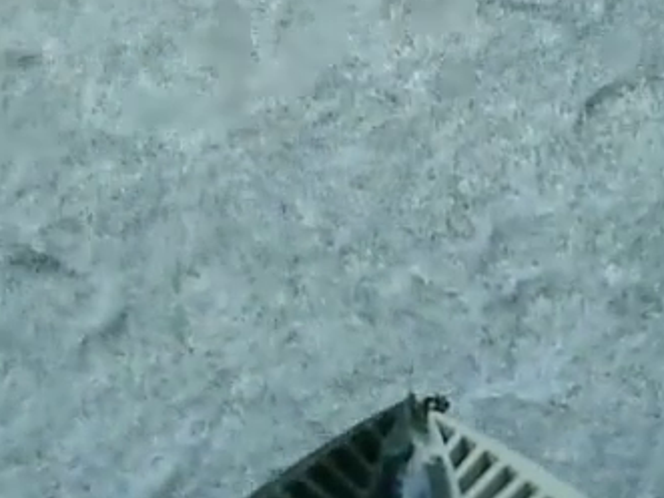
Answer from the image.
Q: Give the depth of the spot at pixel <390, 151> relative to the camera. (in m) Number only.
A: 0.177
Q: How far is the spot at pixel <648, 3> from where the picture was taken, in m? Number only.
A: 0.165
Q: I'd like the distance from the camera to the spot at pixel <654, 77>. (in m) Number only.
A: 0.161
